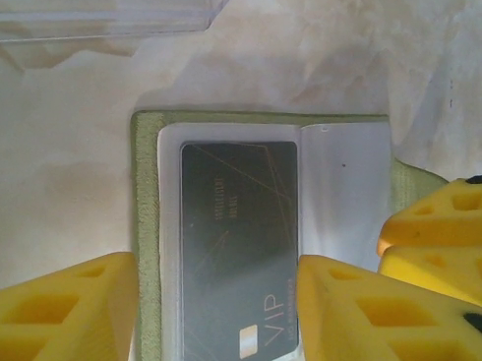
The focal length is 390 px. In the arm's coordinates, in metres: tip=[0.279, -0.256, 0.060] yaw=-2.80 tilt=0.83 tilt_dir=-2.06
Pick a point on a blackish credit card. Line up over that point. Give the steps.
Blackish credit card: at (236, 226)
Spot straight below the gripper: (132, 241)
Error right in the image ≈ 0.038 m
Error up in the image ≈ 0.002 m
Image right, in the arm's axes = (cos(yaw), sin(yaw)) = (cos(-2.80), sin(-2.80)) = (-0.942, -0.335)
Image up, in the arm's axes = (-sin(yaw), cos(yaw)) = (0.335, -0.942)
Move = error right * image right + error up * image up = 0.038 * (-0.942, -0.335) + 0.002 * (0.335, -0.942) = (-0.035, -0.015) m
Target = tip + move = (0.279, -0.256) + (-0.035, -0.015) = (0.244, -0.271) m
Length of the move = sqrt((-0.035)^2 + (-0.015)^2) = 0.038 m
Lined up before the move (within 0.02 m)? 0.038 >= 0.02, so no
